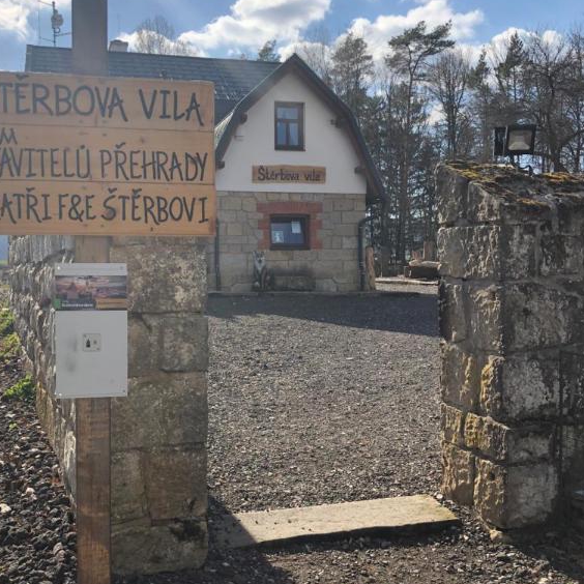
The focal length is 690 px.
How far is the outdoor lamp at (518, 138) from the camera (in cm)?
553.9
